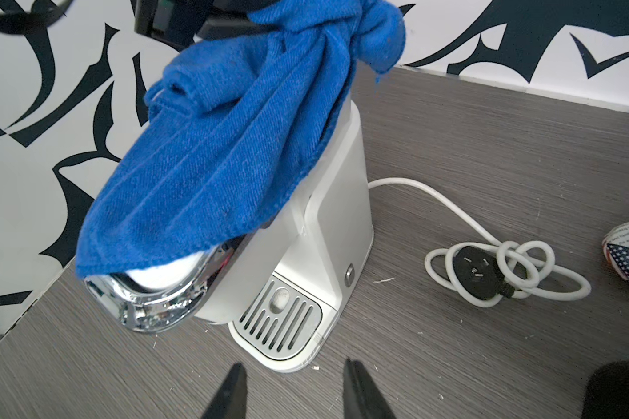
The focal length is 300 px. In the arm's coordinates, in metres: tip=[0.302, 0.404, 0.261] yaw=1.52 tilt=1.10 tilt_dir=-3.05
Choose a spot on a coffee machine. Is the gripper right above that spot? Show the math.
Coffee machine: pixel (333, 211)
Going straight down, the gripper lands at: (368, 412)
Error right in the image: about 0.000 m
Error up in the image: about 0.110 m
Image right, in the arm's axes = (cos(yaw), sin(yaw)) = (cos(1.52), sin(1.52)) = (0.051, 0.999)
Image up, in the arm's axes = (-sin(yaw), cos(yaw)) = (-0.999, 0.051)
Move = error right * image right + error up * image up = 0.000 * (0.051, 0.999) + 0.110 * (-0.999, 0.051) = (-0.110, 0.006) m
Target = tip + move = (0.302, 0.404) + (-0.110, 0.006) = (0.192, 0.410) m
Length of the move = sqrt((-0.110)^2 + 0.006^2) = 0.110 m
Lined up (within 0.02 m)? 0.110 >= 0.02, so no
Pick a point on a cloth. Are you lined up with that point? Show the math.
Cloth: pixel (222, 155)
Going straight down, the gripper lands at: (368, 412)
Error right in the image: about -0.035 m
Error up in the image: about 0.083 m
Image right, in the arm's axes = (cos(yaw), sin(yaw)) = (cos(1.52), sin(1.52)) = (0.051, 0.999)
Image up, in the arm's axes = (-sin(yaw), cos(yaw)) = (-0.999, 0.051)
Move = error right * image right + error up * image up = -0.035 * (0.051, 0.999) + 0.083 * (-0.999, 0.051) = (-0.085, -0.031) m
Target = tip + move = (0.302, 0.404) + (-0.085, -0.031) = (0.217, 0.373) m
Length of the move = sqrt((-0.085)^2 + (-0.031)^2) = 0.090 m
Lined up (within 0.02 m)? 0.090 >= 0.02, so no
